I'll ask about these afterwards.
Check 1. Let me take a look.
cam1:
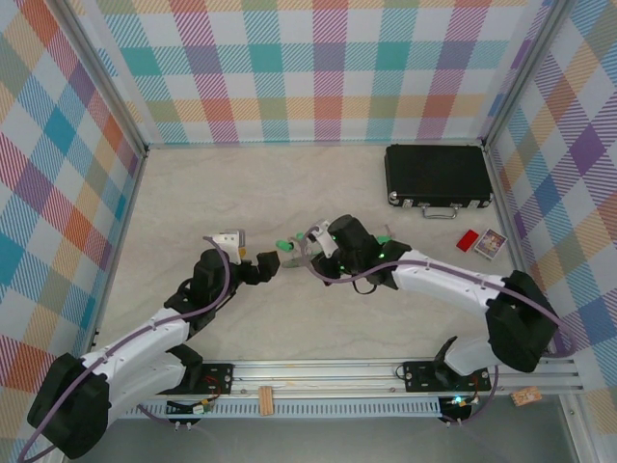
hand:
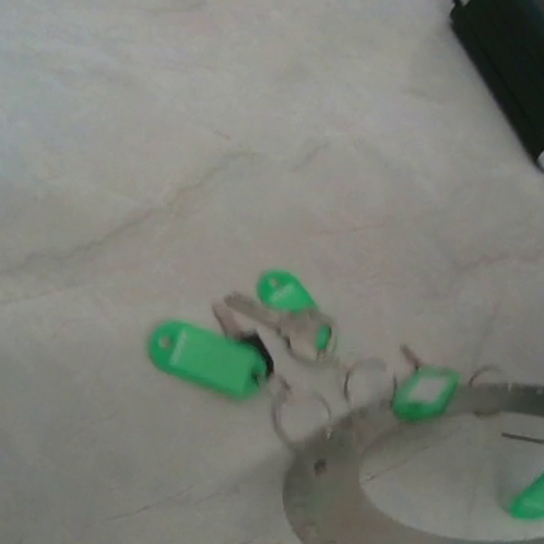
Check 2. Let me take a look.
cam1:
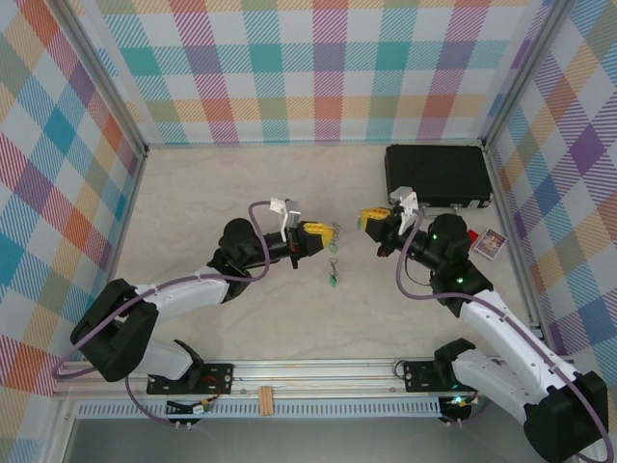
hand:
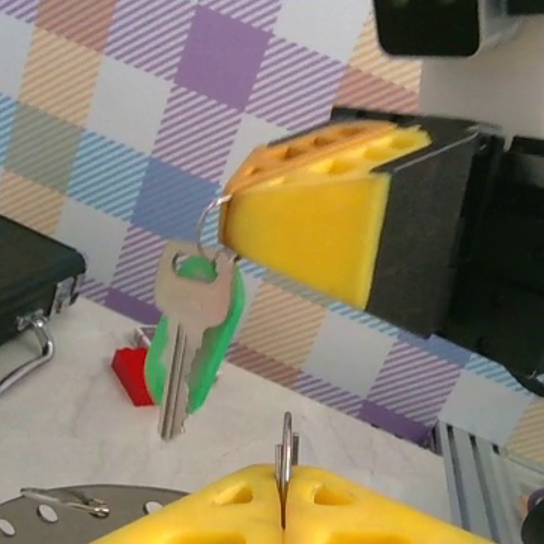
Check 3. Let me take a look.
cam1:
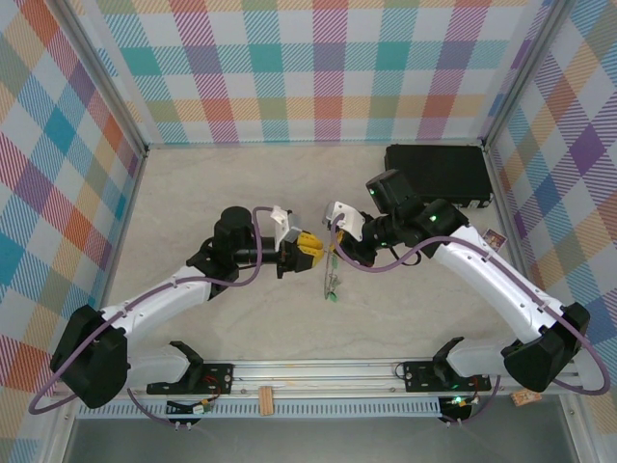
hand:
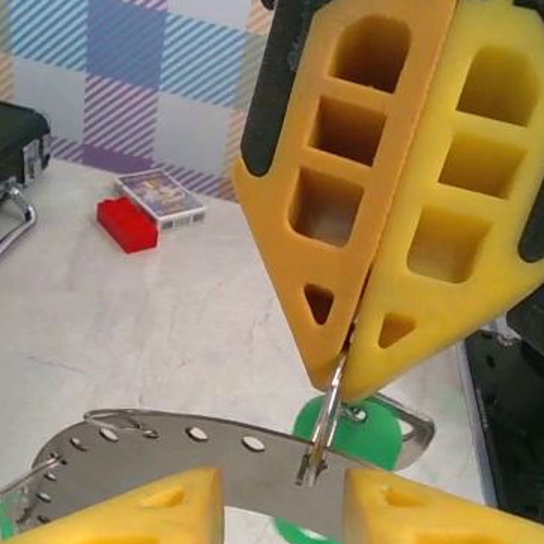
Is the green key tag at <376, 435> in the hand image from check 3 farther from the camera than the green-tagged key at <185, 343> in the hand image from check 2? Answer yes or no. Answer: No
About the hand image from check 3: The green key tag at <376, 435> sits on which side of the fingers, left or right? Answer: Right
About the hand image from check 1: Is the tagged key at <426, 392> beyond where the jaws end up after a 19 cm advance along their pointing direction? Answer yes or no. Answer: No
